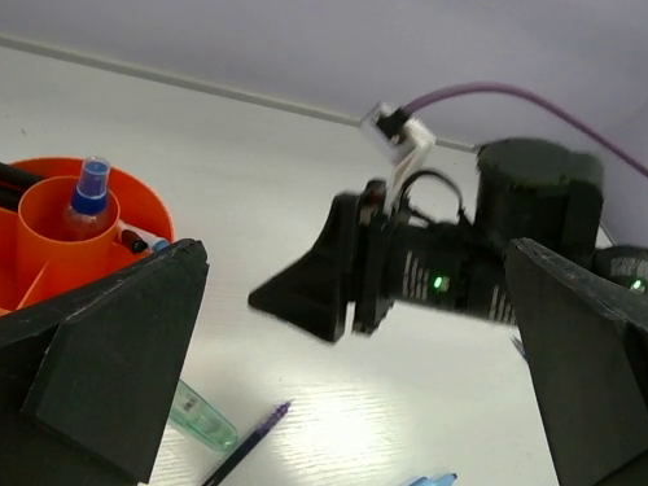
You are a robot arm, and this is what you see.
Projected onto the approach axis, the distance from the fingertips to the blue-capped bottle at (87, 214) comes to 13 centimetres.
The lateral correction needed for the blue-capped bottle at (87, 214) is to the left.
